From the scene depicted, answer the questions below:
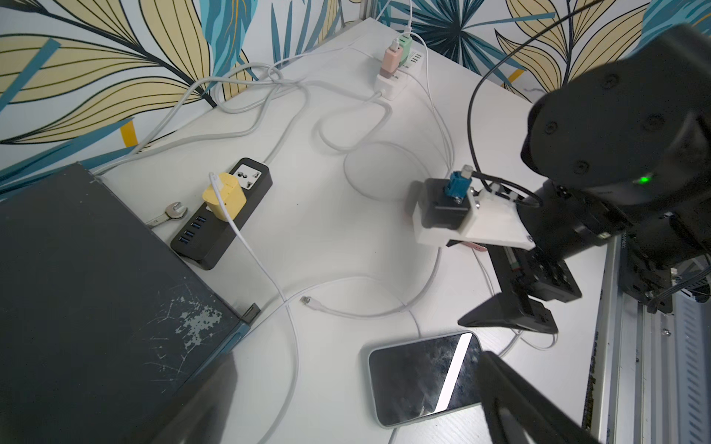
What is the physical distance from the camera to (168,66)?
392mm

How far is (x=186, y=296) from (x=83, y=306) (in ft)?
0.295

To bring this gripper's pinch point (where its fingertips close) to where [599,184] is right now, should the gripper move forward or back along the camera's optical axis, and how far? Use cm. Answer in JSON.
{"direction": "forward", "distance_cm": 2.5}

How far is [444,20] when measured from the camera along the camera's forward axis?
65.1cm

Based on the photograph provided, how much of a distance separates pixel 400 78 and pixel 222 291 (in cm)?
50.4

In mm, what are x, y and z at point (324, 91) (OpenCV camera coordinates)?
(-64, -257, 529)

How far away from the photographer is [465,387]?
292 millimetres

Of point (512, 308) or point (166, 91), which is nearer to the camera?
point (512, 308)

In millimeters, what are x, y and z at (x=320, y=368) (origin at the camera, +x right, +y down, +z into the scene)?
(-40, 162, 292)

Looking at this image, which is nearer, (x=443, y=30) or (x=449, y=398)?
(x=449, y=398)

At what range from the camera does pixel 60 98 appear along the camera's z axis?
31.1 centimetres

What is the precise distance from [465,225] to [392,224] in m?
0.207

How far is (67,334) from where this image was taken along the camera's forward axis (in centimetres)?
23.4

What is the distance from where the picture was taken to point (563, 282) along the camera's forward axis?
20.5 cm

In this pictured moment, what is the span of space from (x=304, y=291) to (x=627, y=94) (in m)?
0.318

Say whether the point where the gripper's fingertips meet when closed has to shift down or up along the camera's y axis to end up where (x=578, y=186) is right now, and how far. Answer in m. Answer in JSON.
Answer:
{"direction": "up", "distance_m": 0.067}

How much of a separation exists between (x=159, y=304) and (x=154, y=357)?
0.154 feet

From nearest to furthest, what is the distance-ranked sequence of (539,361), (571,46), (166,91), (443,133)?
(539,361), (166,91), (443,133), (571,46)

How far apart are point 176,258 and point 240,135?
24.2 centimetres

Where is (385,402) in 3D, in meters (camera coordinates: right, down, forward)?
(0.034, 0.187, 0.272)

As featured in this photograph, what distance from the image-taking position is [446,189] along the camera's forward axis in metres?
0.194

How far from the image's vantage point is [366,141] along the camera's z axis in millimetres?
474

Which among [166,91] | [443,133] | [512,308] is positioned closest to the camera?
[512,308]

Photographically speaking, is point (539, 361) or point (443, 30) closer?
point (539, 361)

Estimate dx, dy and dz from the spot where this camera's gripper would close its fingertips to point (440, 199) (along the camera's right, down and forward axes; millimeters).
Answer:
(66, -65, 95)

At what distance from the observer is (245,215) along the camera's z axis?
0.355 m

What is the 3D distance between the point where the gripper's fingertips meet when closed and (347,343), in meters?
0.231
